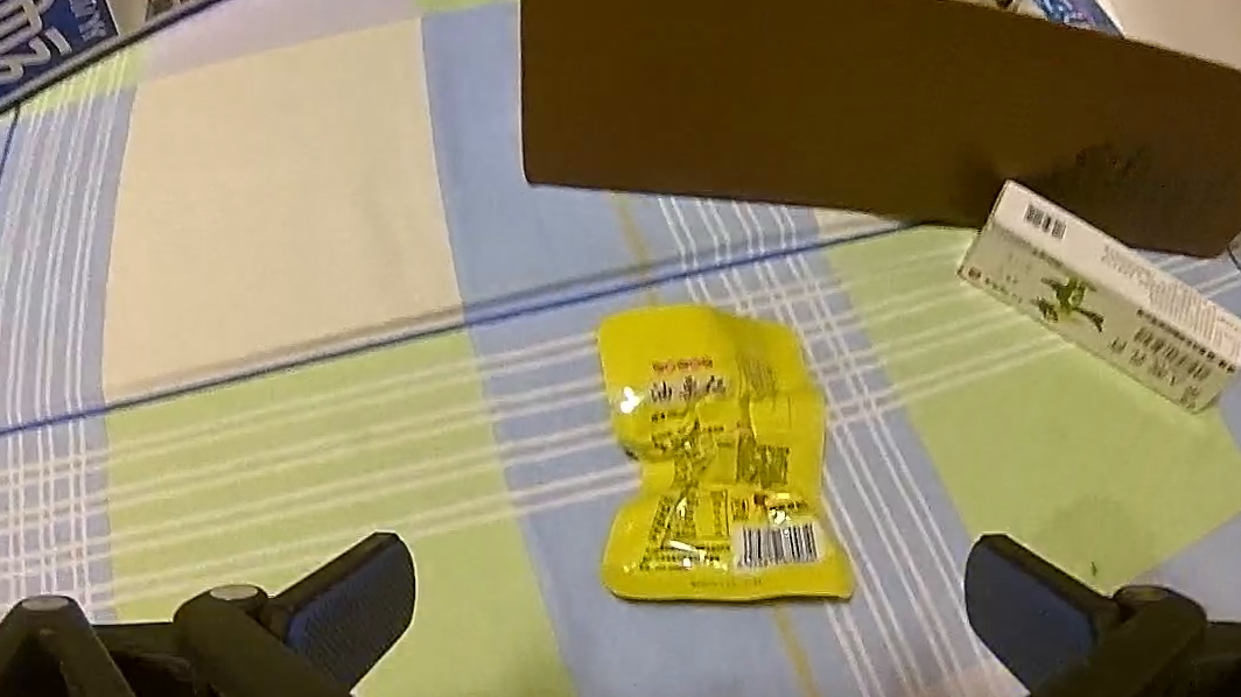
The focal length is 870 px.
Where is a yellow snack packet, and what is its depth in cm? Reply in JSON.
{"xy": [715, 405], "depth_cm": 28.9}
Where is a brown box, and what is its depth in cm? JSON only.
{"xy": [670, 74], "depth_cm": 29.2}
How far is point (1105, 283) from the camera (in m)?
0.32
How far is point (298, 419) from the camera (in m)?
0.28
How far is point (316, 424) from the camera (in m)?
0.28
